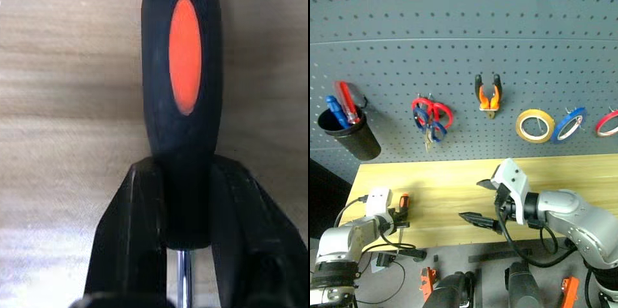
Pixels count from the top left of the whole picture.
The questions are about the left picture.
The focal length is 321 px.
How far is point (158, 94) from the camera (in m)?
0.09
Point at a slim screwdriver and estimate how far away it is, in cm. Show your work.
Position in the image: (181, 81)
Endpoints: (148, 138), (216, 136)
Size in the image = sqrt((216 - 148)^2 + (138 - 136)^2) = 68 px
Actual size: about 2.0 cm
Depth = focal length * actual size / size in the image = 321 * 2.0 / 68 = 9.4 cm
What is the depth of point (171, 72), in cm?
8.8
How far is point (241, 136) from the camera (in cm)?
10.9
